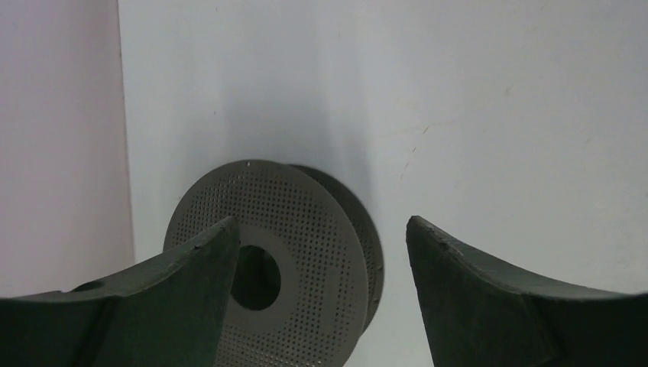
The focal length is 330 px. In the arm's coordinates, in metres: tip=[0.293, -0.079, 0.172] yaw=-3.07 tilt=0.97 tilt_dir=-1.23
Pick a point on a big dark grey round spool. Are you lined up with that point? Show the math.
Big dark grey round spool: at (302, 332)
Where the gripper would land, going straight down: (389, 211)
Gap right in the image ≈ -0.056 m
Gap up in the image ≈ -0.092 m
Image right, in the arm's axes = (cos(yaw), sin(yaw)) = (cos(-3.07), sin(-3.07)) = (-0.997, -0.072)
Image up, in the arm's axes = (-sin(yaw), cos(yaw)) = (0.072, -0.997)
Move = gap right × image right + gap up × image up = -0.056 × (-0.997, -0.072) + (-0.092) × (0.072, -0.997) = (0.049, 0.096) m
Goal = tip + move = (0.293, -0.079) + (0.049, 0.096) = (0.342, 0.017) m
Distance to move = √(0.049² + 0.096²) = 0.108 m
Lined up (within 0.02 m)? 0.108 ≥ 0.02, so no
